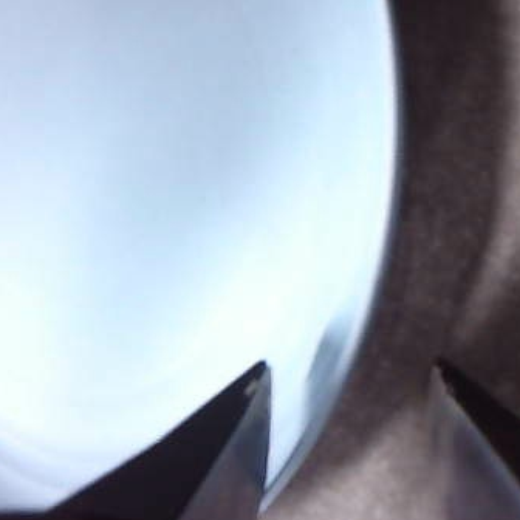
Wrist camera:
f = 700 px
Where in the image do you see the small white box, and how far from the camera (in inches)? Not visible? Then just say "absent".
absent
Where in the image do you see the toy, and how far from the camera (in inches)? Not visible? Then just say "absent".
absent
